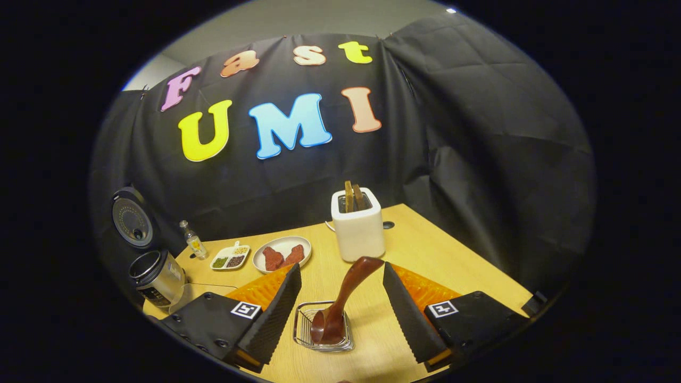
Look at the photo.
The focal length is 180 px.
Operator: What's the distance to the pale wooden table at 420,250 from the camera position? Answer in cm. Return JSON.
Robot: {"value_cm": 41.7}
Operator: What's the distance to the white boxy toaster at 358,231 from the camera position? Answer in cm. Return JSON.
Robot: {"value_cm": 39.8}
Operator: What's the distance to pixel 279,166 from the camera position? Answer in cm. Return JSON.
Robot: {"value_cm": 78.5}
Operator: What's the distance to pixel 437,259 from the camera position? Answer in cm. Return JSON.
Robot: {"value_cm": 36.0}
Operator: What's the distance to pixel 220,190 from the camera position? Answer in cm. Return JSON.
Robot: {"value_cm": 71.8}
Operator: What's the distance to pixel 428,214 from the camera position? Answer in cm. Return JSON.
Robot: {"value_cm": 89.4}
